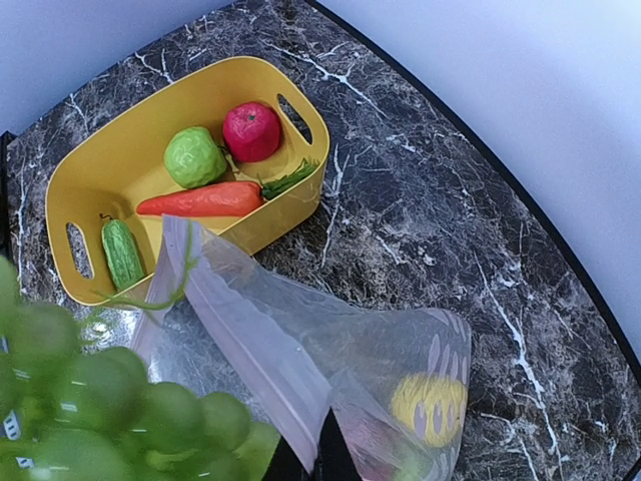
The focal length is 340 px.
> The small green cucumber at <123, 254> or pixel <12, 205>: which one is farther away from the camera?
pixel <12, 205>
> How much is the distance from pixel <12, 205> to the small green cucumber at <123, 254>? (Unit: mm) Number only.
341
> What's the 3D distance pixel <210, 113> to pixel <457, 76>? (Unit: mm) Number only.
352
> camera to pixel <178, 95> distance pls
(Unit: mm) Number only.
372
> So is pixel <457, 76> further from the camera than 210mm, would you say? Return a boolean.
True
